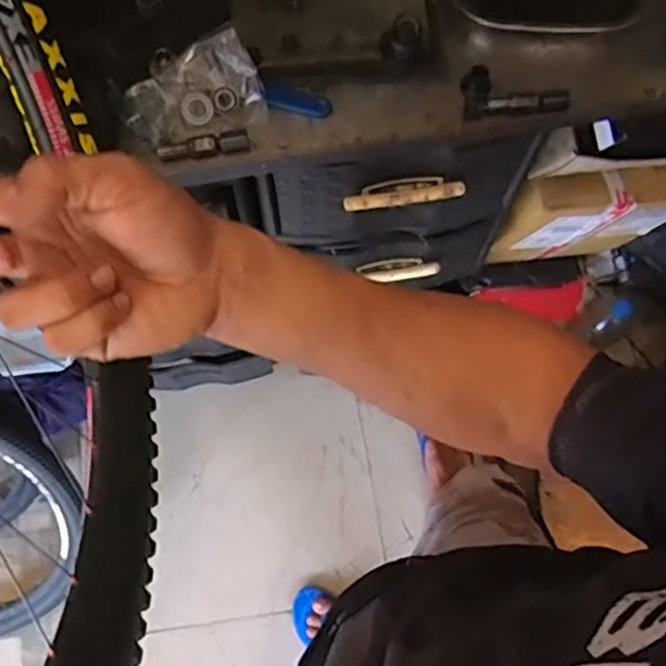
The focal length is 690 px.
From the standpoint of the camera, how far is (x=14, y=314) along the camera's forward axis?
302 mm

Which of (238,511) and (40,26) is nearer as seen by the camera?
(40,26)

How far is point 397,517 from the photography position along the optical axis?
4.720 ft

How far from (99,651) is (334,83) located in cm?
57.1

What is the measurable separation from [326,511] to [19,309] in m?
1.19

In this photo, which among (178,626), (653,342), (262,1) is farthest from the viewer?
(653,342)

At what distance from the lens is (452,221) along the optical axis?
3.023 feet

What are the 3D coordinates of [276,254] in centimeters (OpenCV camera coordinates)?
(-3.0, -4.1, 35.9)

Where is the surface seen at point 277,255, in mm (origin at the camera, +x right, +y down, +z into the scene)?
(-29, -40, 359)

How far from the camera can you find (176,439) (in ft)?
4.79

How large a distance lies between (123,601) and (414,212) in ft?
1.92

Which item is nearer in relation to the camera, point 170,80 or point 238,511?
point 170,80

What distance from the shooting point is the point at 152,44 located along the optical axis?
759 mm

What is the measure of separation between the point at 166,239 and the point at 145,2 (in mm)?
577

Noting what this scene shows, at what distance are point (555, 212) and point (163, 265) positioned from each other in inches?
34.28

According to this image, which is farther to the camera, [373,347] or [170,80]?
[170,80]

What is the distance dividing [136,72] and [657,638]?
2.315 feet

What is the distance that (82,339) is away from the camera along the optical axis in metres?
0.32

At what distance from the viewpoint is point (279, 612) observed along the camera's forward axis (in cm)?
136.8

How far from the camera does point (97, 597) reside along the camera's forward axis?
0.50m

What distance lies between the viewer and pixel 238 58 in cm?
70.5

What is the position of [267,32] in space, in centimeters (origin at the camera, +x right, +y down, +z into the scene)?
(-7.1, -32.3, 73.2)

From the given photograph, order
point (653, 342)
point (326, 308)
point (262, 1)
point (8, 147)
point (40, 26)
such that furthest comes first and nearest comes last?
point (653, 342)
point (262, 1)
point (8, 147)
point (40, 26)
point (326, 308)
